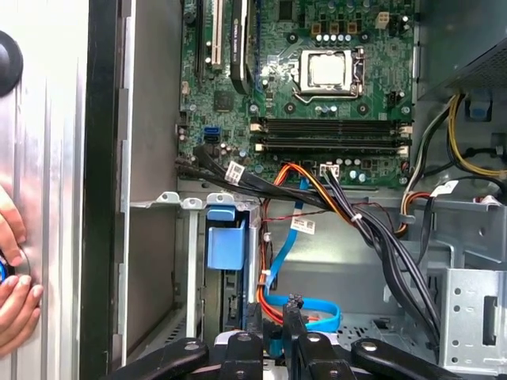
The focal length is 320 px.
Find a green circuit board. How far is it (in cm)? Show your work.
Location: (211, 103)
Endpoints: (181, 85), (411, 94)
Apparent size = sqrt((411 - 181)**2 + (94 - 85)**2) = 230 px
Physical size ~ 24.2 cm
Distance = focal length * physical size / apparent size = 320 * 24.2 / 230 = 33.7 cm
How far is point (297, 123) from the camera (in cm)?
32.4
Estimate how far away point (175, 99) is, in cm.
33.2
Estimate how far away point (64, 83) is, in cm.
37.6
